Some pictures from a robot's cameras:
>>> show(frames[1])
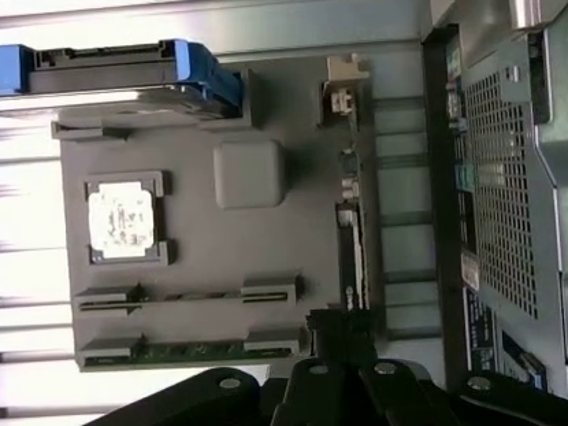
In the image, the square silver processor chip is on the left.
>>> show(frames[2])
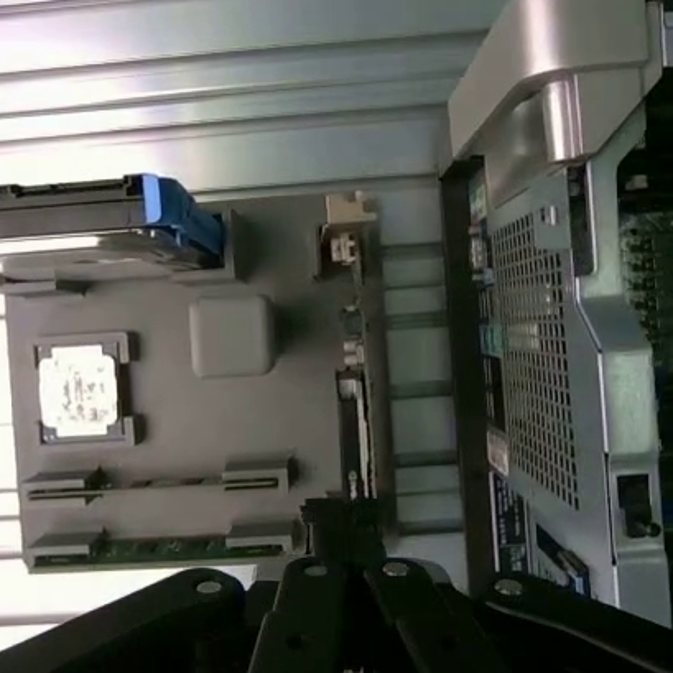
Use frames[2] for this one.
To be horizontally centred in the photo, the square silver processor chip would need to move right.
